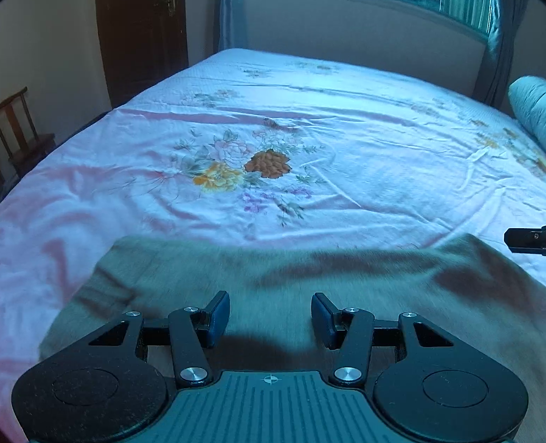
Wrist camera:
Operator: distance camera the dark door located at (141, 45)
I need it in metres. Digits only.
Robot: 1.386
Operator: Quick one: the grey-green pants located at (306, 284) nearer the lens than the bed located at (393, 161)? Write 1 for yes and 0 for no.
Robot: 1
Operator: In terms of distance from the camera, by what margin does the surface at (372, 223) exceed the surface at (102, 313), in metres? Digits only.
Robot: 0.128
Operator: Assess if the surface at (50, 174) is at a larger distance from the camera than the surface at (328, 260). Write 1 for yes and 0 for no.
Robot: 1
